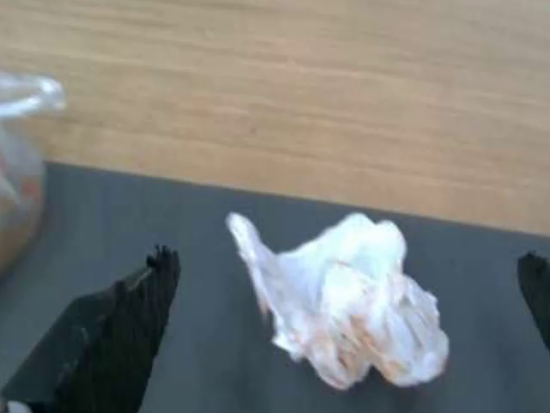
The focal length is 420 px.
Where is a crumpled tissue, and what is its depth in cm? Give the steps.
Pixel: (343, 308)
Edges: (272, 319), (403, 267)
Span in the image = sqrt((403 - 272)**2 + (319 - 267)**2) = 141 px
Actual span ~ 5.8 cm
Depth = focal length * actual span / span in the image = 420 * 5.8 / 141 = 17.3 cm
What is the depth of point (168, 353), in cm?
16.2
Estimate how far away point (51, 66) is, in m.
0.23
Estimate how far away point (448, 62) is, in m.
0.31
